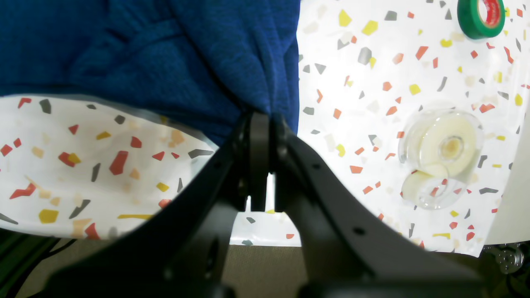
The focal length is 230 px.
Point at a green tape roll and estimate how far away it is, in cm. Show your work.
Location: (479, 28)
Opposite edges: (458, 19), (504, 19)
Span in the image = 504 - 458 = 46 px
Real span: about 4.3 cm
Depth = focal length * real span / span in the image = 230 * 4.3 / 46 = 21.5 cm
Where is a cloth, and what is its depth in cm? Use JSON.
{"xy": [190, 59], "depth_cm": 15.4}
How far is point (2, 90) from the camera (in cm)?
15.2
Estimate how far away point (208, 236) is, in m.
0.063
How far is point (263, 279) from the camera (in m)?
1.005
